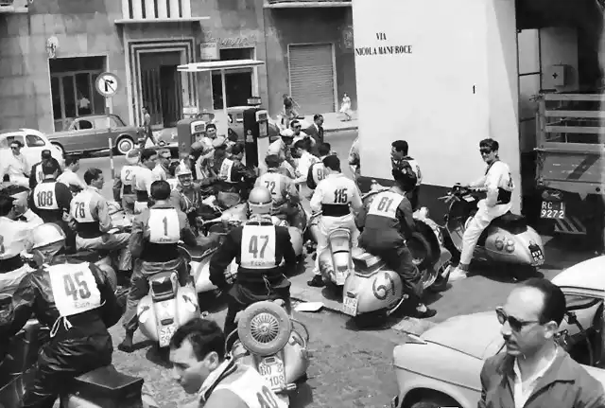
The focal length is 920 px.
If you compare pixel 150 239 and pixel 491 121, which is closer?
pixel 150 239

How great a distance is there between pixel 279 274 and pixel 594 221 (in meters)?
5.54

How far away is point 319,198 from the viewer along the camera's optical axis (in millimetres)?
11500

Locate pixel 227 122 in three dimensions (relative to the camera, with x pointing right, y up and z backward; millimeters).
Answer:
(-2516, 2721, -30875)

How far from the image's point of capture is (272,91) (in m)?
37.4

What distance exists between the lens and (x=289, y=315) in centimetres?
829

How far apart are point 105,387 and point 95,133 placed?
2395 cm

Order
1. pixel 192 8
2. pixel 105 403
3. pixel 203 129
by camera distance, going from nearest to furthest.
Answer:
pixel 105 403
pixel 203 129
pixel 192 8

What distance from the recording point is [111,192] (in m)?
21.3

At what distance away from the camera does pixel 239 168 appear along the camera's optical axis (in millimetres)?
13977

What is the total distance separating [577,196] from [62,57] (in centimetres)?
2397

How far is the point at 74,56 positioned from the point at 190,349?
29441 millimetres

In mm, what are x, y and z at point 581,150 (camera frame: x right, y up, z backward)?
(3577, 678, -11812)

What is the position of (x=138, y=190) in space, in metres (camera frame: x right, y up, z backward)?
(-2.40, 0.19, -13.51)

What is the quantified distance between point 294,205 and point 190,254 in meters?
2.38

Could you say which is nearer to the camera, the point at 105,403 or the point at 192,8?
the point at 105,403

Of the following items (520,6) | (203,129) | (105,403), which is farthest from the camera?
(203,129)

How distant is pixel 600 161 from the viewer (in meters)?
11.8

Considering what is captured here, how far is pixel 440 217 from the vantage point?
13.2 meters

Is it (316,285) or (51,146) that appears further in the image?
(51,146)

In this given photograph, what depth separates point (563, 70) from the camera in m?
14.8

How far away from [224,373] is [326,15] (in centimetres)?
3554

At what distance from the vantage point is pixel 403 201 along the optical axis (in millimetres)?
9875
